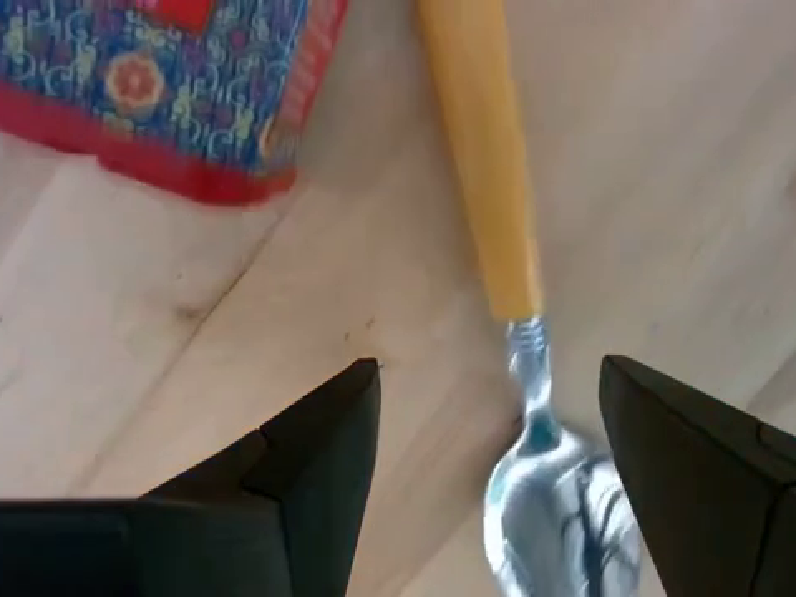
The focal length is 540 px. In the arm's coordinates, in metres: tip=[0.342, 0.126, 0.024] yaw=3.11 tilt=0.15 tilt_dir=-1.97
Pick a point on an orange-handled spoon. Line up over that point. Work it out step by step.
Orange-handled spoon: at (495, 249)
Where the gripper would land: (486, 340)
Error right in the image ~ 0.000 m
Error up in the image ~ 0.025 m
Image right, in the arm's axes = (cos(yaw), sin(yaw)) = (cos(3.11), sin(3.11)) = (-1.000, 0.032)
Image up, in the arm's axes = (-sin(yaw), cos(yaw)) = (-0.032, -1.000)
Move = error right * image right + error up * image up = 0.000 * (-1.000, 0.032) + 0.025 * (-0.032, -1.000) = (-0.001, -0.025) m
Target = tip + move = (0.342, 0.126) + (-0.001, -0.025) = (0.341, 0.101) m
Length of the move = sqrt((-0.001)**2 + (-0.025)**2) = 0.025 m
Lined up already (within 0.02 m)? 0.025 >= 0.02, so no
